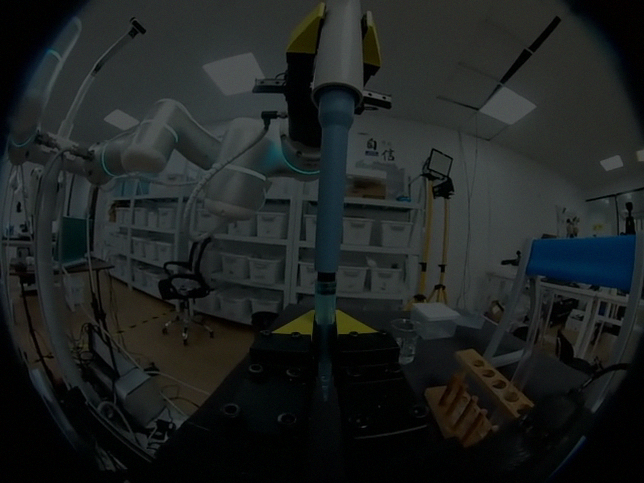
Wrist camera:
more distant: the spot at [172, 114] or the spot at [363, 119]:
spot at [363, 119]
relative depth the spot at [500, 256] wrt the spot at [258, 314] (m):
0.41
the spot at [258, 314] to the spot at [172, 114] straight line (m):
1.76
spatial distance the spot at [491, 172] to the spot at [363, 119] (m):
1.96
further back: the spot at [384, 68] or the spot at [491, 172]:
spot at [491, 172]
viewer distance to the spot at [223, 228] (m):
1.99
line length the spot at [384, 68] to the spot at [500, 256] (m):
2.71
